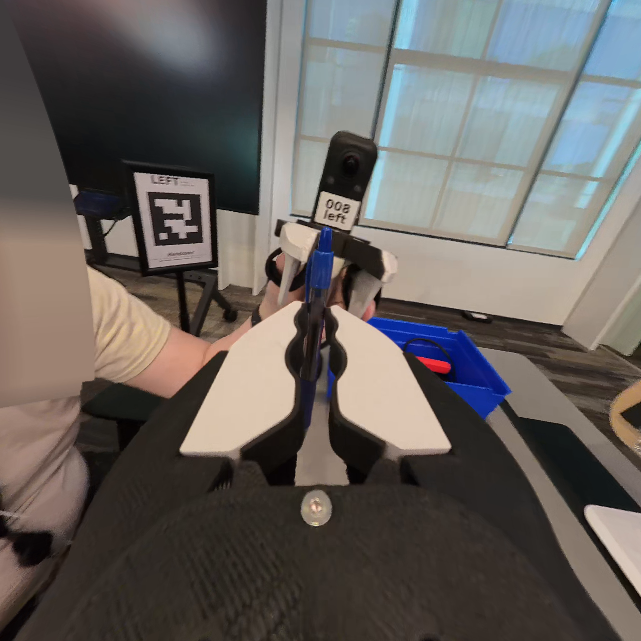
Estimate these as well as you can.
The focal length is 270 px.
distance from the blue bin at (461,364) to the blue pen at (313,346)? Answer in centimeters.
That's roughly 54.3 centimeters.

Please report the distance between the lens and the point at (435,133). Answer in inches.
About 95.5 inches.

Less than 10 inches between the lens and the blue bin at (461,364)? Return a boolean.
False

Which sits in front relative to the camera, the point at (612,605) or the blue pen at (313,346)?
The blue pen at (313,346) is closer to the camera.

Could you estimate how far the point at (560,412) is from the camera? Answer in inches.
Depth: 22.2 inches.

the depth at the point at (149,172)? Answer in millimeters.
About 723 millimeters.

